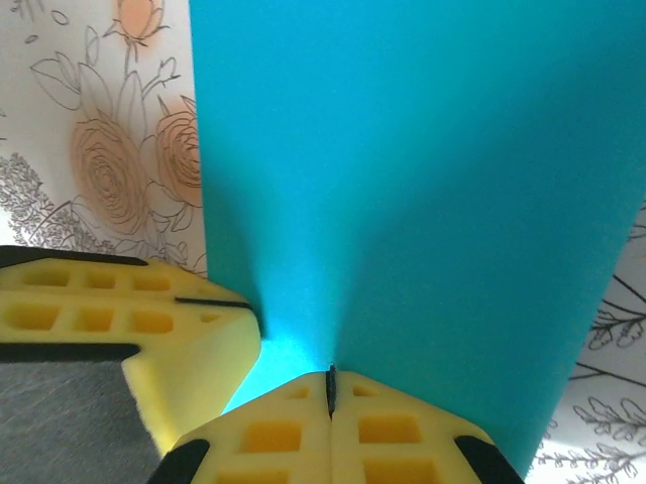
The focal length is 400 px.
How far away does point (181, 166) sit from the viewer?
0.360ft

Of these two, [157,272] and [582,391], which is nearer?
[582,391]

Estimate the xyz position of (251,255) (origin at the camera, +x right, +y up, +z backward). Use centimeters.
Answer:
(-2.0, -0.4, -10.7)

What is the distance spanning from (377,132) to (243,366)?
7.2cm

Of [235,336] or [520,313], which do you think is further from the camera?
[235,336]

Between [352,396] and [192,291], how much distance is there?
0.06 meters

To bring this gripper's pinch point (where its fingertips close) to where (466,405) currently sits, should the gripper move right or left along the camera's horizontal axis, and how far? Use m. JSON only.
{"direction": "right", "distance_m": 0.029}

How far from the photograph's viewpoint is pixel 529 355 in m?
0.07

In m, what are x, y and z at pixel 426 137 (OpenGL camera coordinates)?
(0.018, 0.019, -0.071)

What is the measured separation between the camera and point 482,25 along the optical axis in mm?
61

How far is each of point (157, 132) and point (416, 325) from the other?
86 millimetres

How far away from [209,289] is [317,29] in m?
0.07

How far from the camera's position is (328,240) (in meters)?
0.09

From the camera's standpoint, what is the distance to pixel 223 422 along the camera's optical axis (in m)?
0.07

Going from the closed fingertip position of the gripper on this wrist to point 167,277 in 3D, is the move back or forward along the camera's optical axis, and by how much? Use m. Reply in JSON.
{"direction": "forward", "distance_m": 0.020}

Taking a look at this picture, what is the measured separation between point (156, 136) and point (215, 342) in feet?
0.20

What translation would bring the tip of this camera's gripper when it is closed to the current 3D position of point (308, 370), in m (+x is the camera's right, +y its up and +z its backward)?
(-0.006, 0.000, -0.015)

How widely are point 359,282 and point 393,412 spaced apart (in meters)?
0.03

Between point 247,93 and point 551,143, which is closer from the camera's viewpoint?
point 551,143

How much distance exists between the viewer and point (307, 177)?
0.291 ft

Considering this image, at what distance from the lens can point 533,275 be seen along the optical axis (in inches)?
2.72

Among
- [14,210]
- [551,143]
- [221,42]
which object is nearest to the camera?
[551,143]

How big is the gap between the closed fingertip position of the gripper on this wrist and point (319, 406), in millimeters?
21

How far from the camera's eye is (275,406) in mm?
73

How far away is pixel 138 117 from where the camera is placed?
0.11 m

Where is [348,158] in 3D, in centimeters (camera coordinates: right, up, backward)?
(0.5, 1.7, -8.2)

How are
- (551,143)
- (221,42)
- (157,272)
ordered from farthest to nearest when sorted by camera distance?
(157,272), (221,42), (551,143)
